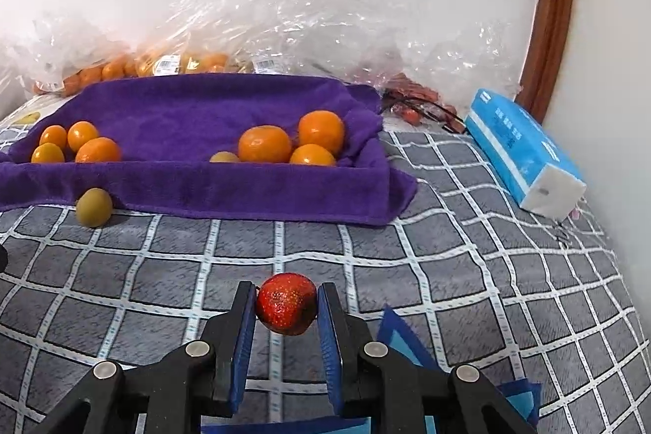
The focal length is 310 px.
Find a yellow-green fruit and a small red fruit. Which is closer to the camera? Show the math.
Yellow-green fruit: pixel (94, 207), depth ≈ 17.7 cm
Small red fruit: pixel (286, 304), depth ≈ 10.6 cm
Depths: 10.6 < 17.7
Closer to the camera: small red fruit
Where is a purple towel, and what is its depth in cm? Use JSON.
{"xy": [201, 113], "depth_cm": 31.8}
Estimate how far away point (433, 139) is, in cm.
29.7
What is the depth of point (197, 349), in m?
0.076
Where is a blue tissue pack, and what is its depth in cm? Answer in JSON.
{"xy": [524, 154], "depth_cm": 21.6}
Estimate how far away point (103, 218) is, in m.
0.183
